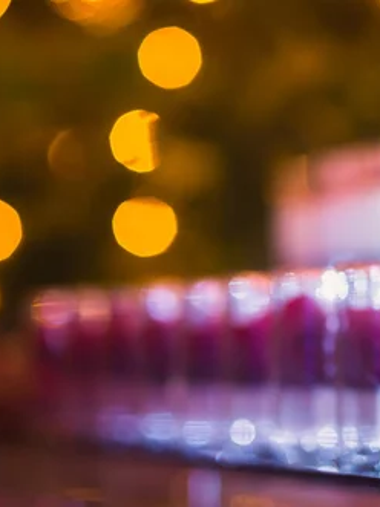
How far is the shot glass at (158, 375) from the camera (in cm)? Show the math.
Opposite edges: (162, 283), (161, 447)
Real span ≈ 7.4 cm
Span in pixels = √((162 - 161)² + (447 - 283)²) = 164 px
Focal length ≈ 2140 px
Depth = focal length · real span / span in pixels = 2140 · 7.4 / 164 = 96.6 cm
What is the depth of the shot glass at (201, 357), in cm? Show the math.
Opposite edges: (204, 279), (201, 455)
Real span ≈ 7.6 cm
Span in pixels = √((204 - 201)² + (455 - 279)²) = 176 px
Depth = focal length · real span / span in pixels = 2140 · 7.6 / 176 = 92.4 cm
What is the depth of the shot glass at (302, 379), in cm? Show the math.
Opposite edges: (305, 269), (305, 466)
Real span ≈ 7.6 cm
Span in pixels = 466 - 269 = 197 px
Depth = focal length · real span / span in pixels = 2140 · 7.6 / 197 = 82.6 cm
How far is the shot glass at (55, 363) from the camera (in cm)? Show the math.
Opposite edges: (53, 289), (52, 436)
Real span ≈ 7.4 cm
Span in pixels = √((53 - 52)² + (436 - 289)²) = 147 px
Depth = focal length · real span / span in pixels = 2140 · 7.4 / 147 = 107.7 cm
